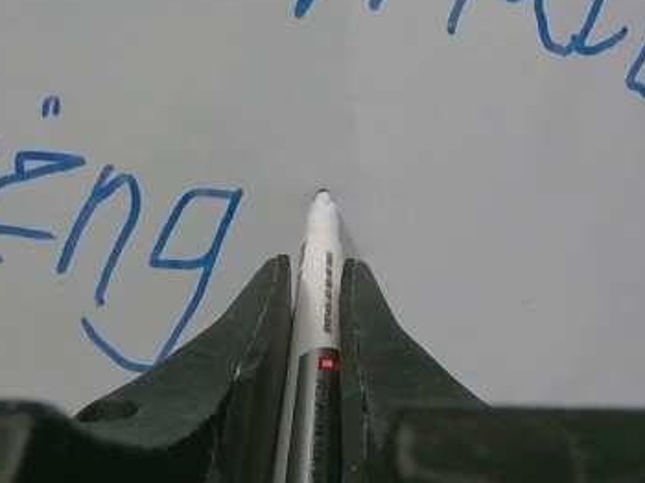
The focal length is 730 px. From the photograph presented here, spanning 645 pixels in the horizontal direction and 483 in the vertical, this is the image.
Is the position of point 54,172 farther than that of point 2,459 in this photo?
Yes

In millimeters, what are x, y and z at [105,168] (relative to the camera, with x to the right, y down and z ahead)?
(-59, -20, 199)

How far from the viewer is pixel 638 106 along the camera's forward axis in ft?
0.656

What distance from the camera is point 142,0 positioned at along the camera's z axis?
0.614 ft

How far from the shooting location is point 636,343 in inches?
8.62

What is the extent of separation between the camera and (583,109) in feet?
0.654

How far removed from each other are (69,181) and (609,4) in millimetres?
156

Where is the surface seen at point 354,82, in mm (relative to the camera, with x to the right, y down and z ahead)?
(9, -44, 195)

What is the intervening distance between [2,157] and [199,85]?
0.057 meters

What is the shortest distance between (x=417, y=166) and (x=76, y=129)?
9.4 cm

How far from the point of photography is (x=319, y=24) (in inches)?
7.51

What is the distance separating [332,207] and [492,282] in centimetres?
5.7

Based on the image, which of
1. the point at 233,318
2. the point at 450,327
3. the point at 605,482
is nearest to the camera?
the point at 605,482

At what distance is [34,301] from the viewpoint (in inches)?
8.20

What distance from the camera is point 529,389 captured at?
221 mm

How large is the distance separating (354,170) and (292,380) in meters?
0.091

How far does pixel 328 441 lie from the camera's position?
0.108 m

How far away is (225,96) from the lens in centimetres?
19.5

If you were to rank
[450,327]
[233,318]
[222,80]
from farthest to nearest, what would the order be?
[450,327] > [222,80] > [233,318]

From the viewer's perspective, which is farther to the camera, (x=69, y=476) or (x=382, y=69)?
(x=382, y=69)

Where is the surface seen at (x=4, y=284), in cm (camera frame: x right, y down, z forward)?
(-8.9, 1.2, 20.6)

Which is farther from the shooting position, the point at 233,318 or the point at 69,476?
the point at 233,318

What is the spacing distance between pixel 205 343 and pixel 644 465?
0.076 meters
